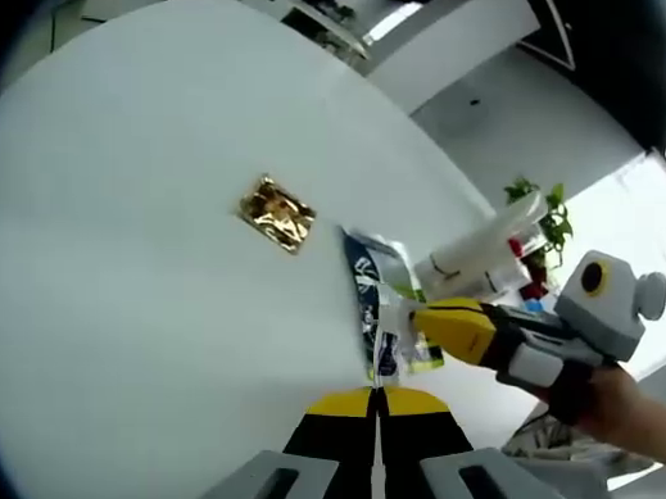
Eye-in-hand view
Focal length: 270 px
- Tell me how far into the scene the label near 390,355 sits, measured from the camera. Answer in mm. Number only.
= 125
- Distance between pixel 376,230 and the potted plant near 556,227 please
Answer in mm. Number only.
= 924
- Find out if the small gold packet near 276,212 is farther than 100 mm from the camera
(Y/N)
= Y
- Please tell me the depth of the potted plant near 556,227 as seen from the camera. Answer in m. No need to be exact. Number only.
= 0.78
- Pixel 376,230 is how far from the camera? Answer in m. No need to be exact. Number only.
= 0.32
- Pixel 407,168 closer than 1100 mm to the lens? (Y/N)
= Y
